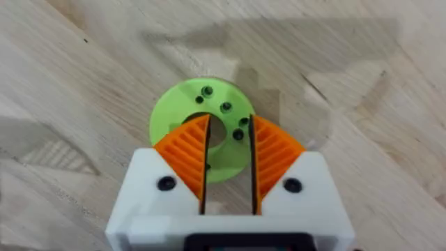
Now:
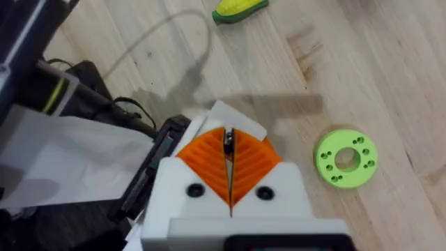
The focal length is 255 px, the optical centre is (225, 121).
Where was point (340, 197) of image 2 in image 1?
[233, 196]
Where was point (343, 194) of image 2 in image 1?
[236, 188]
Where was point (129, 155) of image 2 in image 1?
out of view
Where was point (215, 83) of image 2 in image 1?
out of view
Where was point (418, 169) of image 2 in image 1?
[336, 102]
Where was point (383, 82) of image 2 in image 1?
out of view
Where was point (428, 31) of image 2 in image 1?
out of view
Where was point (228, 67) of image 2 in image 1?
out of view
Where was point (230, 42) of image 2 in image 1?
out of view
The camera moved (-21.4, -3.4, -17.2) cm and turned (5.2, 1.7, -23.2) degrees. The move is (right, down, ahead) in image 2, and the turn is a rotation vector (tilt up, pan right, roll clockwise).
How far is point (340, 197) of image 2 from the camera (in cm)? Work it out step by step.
In image 1: (233, 196)
Lens distortion: small
With the camera's turn undone = (233, 196) rotated by (-5.2, -1.7, 23.2) degrees = (190, 217)
Shift in x = 190 − 340 = -150 px
Pixels from centre = 190 − 225 = -35 px
Depth = (focal length × move right − pixels from centre × move ahead) ÷ shift = (255 × (-21.4) − (-35) × (-17.2)) ÷ (-150) = (-5457 − 602) ÷ (-150) = -6059 ÷ (-150) = 40.4 cm
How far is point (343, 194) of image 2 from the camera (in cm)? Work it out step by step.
In image 1: (236, 188)
Lens distortion: small
With the camera's turn undone = (236, 188) rotated by (-5.2, -1.7, 23.2) degrees = (196, 210)
Shift in x = 196 − 343 = -147 px
Pixels from centre = 196 − 225 = -29 px
Depth = (focal length × move right − pixels from centre × move ahead) ÷ shift = (255 × (-21.4) − (-29) × (-17.2)) ÷ (-147) = (-5457 − 498.8) ÷ (-147) = -5955.8 ÷ (-147) = 40.5 cm
